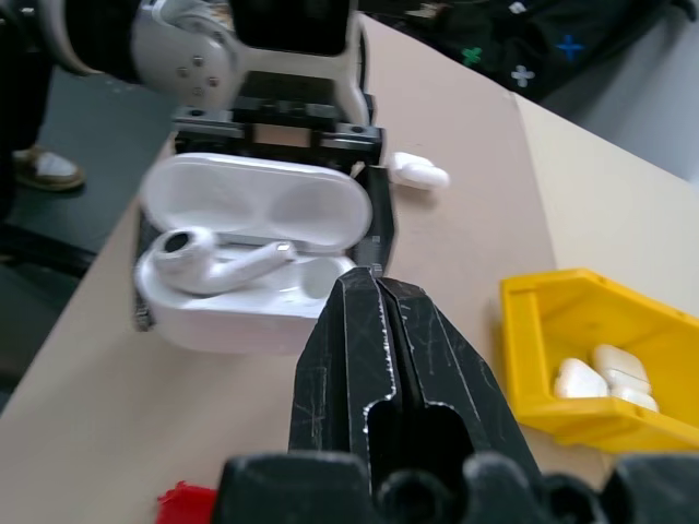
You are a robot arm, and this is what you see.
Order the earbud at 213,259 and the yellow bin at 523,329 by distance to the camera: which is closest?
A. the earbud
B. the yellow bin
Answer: A.
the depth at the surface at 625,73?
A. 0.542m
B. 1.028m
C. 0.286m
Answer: B.
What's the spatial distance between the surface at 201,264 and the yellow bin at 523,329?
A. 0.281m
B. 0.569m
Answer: A.
